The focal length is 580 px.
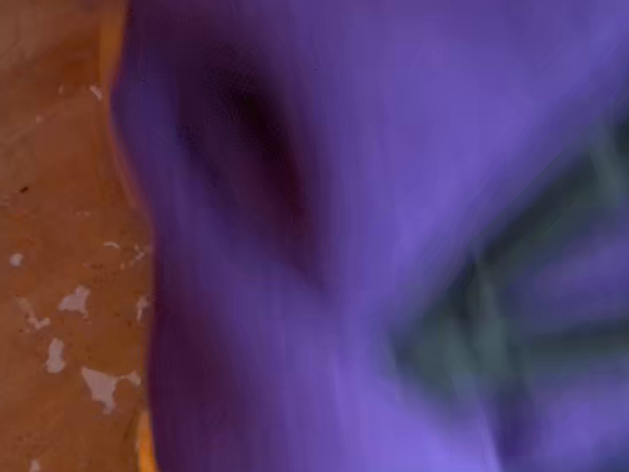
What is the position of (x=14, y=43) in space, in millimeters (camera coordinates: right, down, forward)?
(-84, -50, 158)

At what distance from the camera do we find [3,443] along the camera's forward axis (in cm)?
13.5

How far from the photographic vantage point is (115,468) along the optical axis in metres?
0.149

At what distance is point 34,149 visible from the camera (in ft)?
0.508

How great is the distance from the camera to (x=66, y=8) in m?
0.168

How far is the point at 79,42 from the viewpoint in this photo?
0.169 m

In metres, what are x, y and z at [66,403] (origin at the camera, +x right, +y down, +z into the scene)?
(-0.067, 0.042, 0.145)

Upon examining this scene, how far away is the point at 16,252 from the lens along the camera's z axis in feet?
0.480

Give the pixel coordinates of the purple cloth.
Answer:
[389, 105]

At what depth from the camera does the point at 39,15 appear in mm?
163

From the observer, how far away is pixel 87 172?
16.2 centimetres
